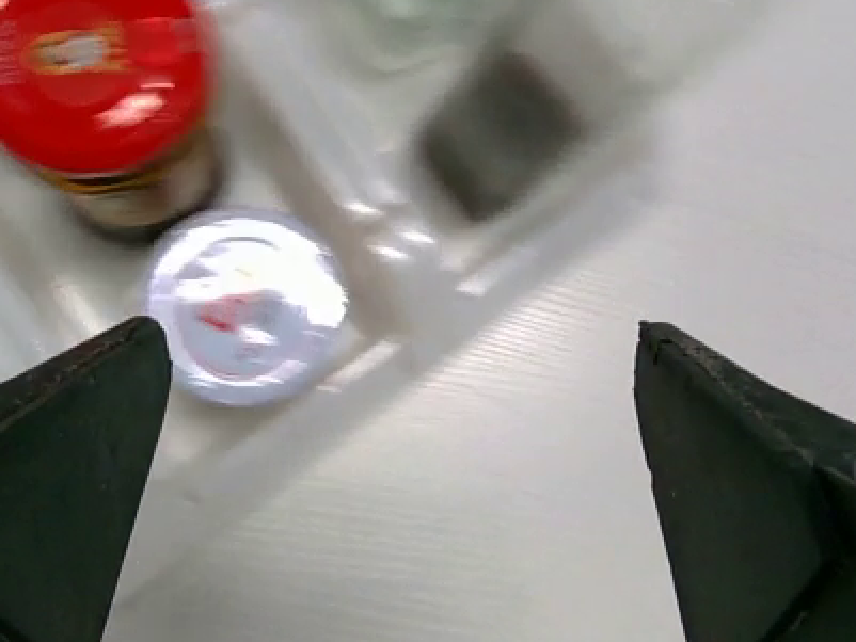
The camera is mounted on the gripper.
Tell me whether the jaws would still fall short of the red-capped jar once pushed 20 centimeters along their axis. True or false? false
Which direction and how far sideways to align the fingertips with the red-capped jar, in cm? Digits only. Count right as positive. -8.4
